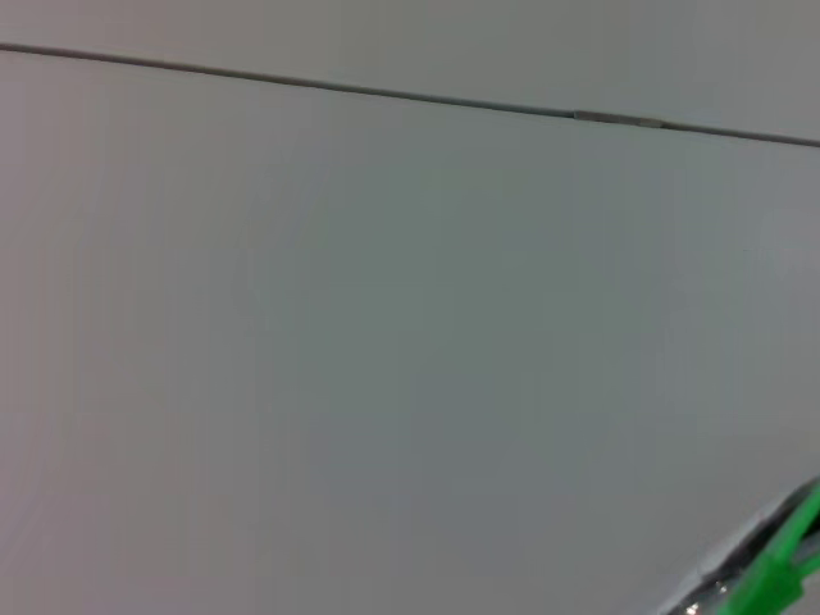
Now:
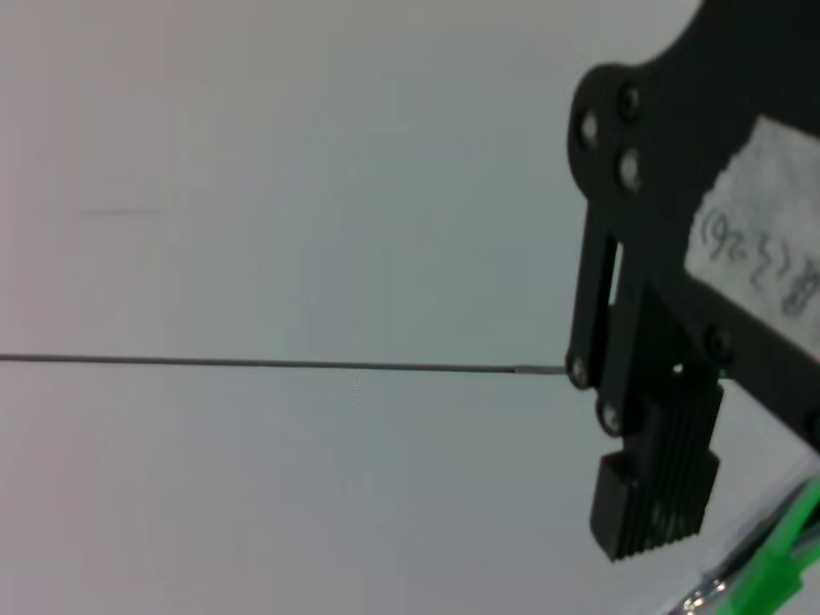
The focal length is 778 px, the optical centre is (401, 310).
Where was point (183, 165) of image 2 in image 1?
out of view
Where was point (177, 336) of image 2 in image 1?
[221, 39]
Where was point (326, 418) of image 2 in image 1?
[374, 145]
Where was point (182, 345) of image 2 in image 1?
[226, 49]
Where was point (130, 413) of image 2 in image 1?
[169, 119]
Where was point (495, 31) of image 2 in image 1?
out of view
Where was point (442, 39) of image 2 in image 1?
out of view
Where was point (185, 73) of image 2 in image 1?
out of view
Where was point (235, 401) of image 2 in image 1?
[279, 117]
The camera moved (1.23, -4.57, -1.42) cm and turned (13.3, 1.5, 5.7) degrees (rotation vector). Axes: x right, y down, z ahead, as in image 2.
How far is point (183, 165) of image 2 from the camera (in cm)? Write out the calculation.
Match in image 1: out of view, so can't triangulate
Estimated depth ≈ 42.8 cm
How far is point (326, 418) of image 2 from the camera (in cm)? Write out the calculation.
Match in image 1: (374, 145)
Lens distortion: small
With the camera's turn undone = (374, 145) rotated by (-13.3, -1.5, -5.7) degrees = (347, 332)
Shift in y = 332 - 418 = -86 px
Pixels from centre = 332 - 310 = 22 px
Depth = (focal length · move down - pixels from centre · move ahead) / shift = (778 · (-4.57) - 22 · (-1.42)) / (-86) = (-3555.46 - (-31.24)) / (-86) = -3524.22 / (-86) = 41.0 cm
